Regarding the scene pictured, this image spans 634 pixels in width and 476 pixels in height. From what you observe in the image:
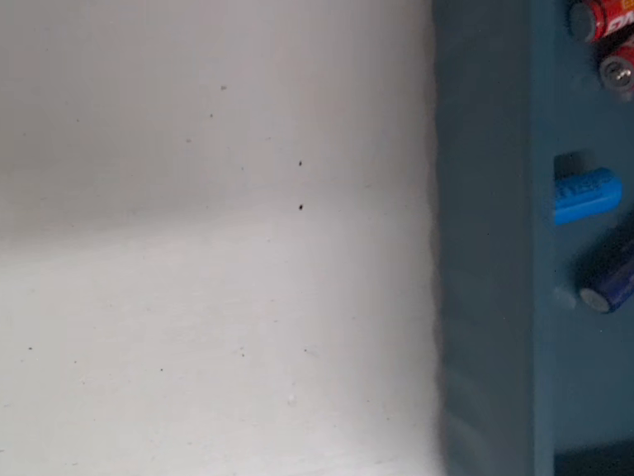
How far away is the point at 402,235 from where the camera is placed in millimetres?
209

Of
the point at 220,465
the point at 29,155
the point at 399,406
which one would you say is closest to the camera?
the point at 29,155

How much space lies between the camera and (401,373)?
0.687 feet

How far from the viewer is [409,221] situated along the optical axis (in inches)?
8.25

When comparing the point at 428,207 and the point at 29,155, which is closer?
the point at 29,155

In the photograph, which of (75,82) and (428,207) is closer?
(75,82)

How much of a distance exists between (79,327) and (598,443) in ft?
0.66

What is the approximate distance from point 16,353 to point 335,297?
11.1 centimetres

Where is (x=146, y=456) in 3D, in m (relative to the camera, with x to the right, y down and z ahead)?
(-0.059, 0.071, 0.178)

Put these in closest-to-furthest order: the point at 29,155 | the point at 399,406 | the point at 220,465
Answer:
the point at 29,155
the point at 220,465
the point at 399,406

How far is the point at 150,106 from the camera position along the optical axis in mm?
179

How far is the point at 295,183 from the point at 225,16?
54 mm

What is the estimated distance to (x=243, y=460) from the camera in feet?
0.62

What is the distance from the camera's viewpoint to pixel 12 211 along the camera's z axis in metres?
0.16

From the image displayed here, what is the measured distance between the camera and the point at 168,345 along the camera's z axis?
180 millimetres

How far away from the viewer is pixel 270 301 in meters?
0.19

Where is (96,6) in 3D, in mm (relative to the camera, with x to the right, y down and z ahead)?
(-69, -67, 173)

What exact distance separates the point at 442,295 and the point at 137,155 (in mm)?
114

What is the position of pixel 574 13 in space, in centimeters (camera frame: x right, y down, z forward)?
(8.1, -6.7, 22.1)

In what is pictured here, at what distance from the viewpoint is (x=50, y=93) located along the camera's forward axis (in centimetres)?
16.8

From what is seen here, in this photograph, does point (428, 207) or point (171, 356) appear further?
point (428, 207)

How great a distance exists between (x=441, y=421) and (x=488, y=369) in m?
0.05

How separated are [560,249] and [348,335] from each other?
0.08 m
